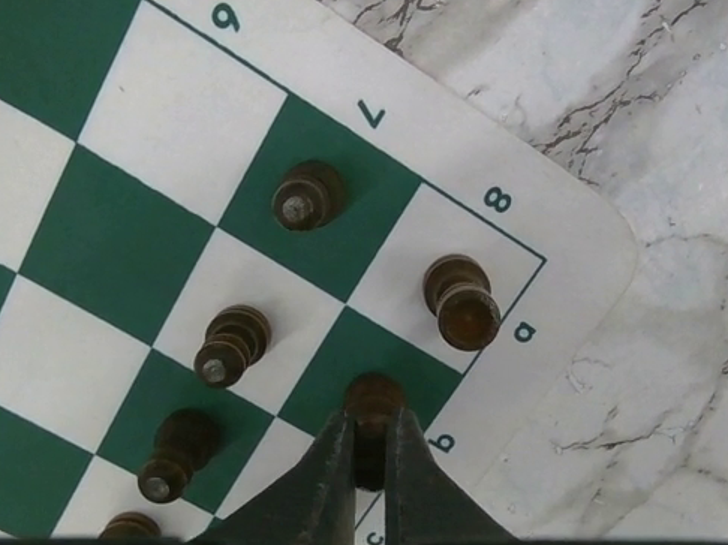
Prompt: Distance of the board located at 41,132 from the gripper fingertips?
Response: Something like 10.3 centimetres.

